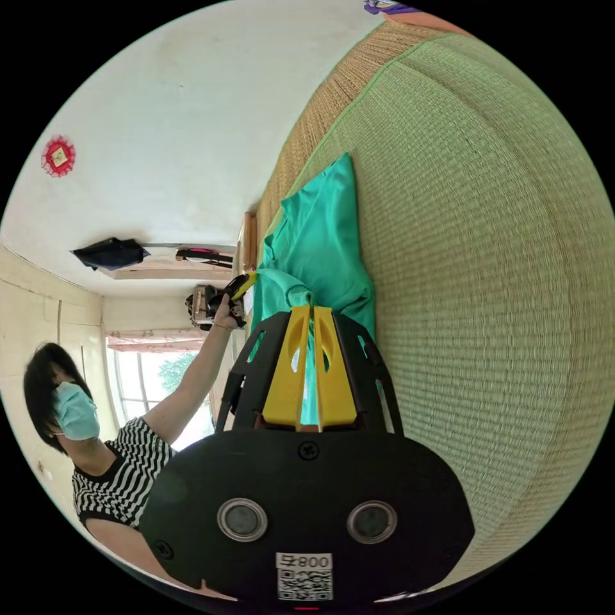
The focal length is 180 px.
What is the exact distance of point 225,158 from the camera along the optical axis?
56.8cm

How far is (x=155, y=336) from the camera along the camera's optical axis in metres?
2.602

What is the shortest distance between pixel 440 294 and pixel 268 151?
845 mm

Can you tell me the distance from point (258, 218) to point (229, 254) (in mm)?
689

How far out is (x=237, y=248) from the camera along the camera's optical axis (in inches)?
48.62

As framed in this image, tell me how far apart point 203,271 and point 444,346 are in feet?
8.714

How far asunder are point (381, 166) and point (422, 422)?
299 millimetres

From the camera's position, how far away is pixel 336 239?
0.235m

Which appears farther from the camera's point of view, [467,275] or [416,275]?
[416,275]

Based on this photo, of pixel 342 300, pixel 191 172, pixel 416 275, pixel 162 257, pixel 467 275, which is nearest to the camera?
pixel 467 275

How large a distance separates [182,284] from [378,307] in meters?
2.893

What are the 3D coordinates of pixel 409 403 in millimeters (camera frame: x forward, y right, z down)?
(152, 100, 93)

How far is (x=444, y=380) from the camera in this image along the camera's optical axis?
0.123 metres

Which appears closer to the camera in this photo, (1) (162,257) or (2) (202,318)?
(1) (162,257)

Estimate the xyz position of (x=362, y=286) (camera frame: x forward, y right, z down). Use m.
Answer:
(0.206, 0.062, -0.029)

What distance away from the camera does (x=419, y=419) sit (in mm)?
137

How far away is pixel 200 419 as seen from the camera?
3019 millimetres

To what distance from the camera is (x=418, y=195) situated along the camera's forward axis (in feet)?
0.466

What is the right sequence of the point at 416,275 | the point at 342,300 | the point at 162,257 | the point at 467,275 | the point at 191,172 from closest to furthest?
the point at 467,275
the point at 416,275
the point at 342,300
the point at 191,172
the point at 162,257

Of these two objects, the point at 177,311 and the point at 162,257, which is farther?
the point at 177,311

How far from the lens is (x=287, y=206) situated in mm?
419

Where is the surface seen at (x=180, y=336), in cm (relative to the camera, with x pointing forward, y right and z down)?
(282.3, -240.8, 46.0)

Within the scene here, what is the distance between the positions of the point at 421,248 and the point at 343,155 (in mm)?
216
